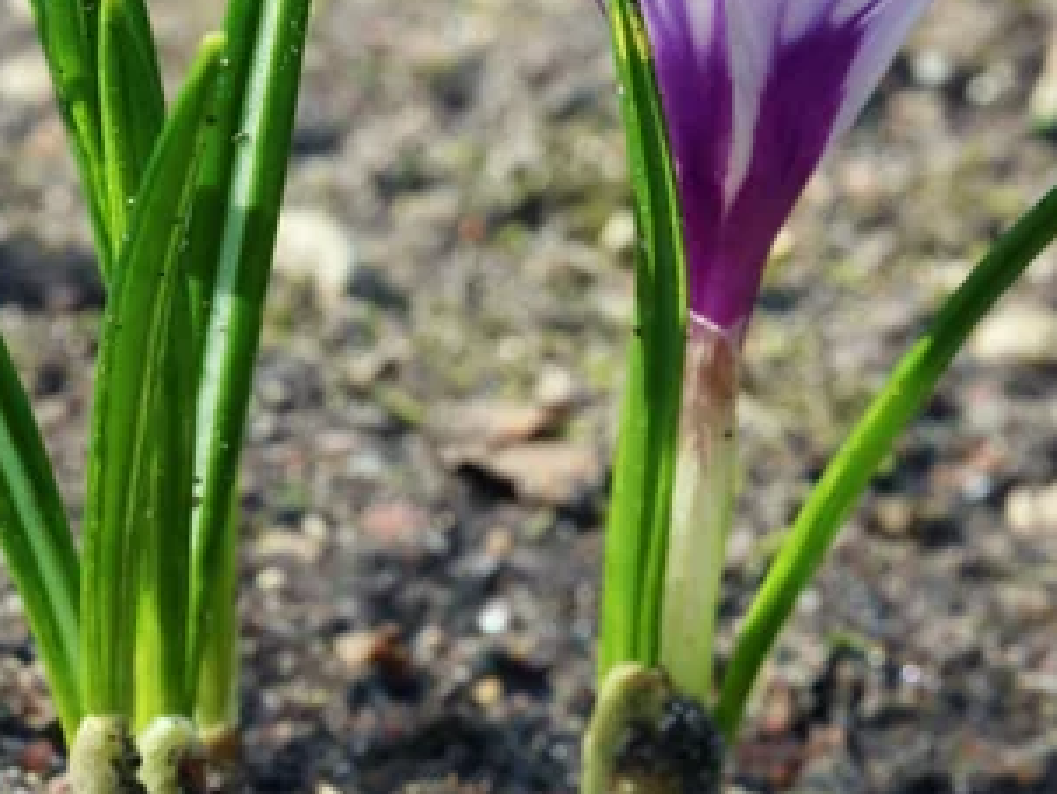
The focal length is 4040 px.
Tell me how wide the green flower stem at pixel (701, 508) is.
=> To fit around the green flower stem at pixel (701, 508), the fingers should spread 0.004 m.
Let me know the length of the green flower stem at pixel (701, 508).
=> The span of the green flower stem at pixel (701, 508) along its longest direction is 0.022 m.
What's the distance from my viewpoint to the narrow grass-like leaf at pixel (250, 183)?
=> From the viewpoint of this photo, the narrow grass-like leaf at pixel (250, 183) is 0.236 m away.
